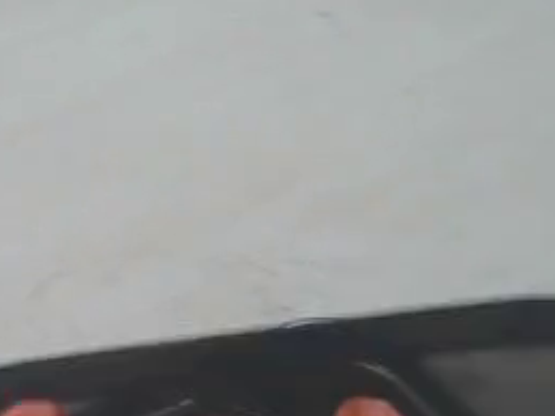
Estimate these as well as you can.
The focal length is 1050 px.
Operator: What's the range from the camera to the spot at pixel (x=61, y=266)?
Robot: The spot at pixel (x=61, y=266) sits about 44.9 centimetres away.
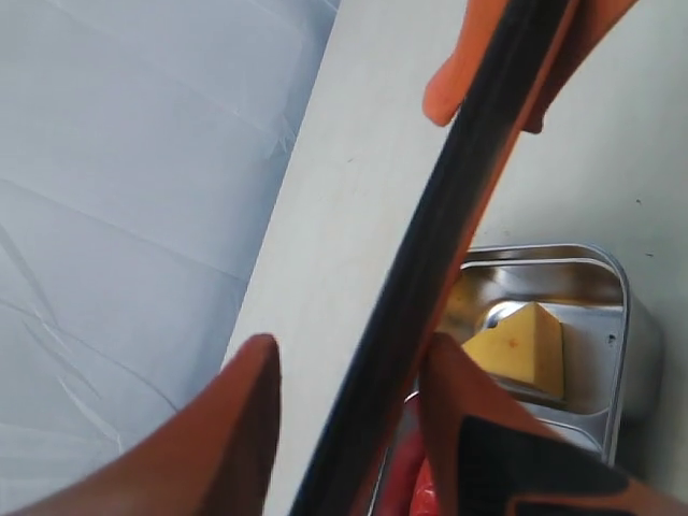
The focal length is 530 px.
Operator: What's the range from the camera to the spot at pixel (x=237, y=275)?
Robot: The spot at pixel (x=237, y=275) sits about 75.8 centimetres away.
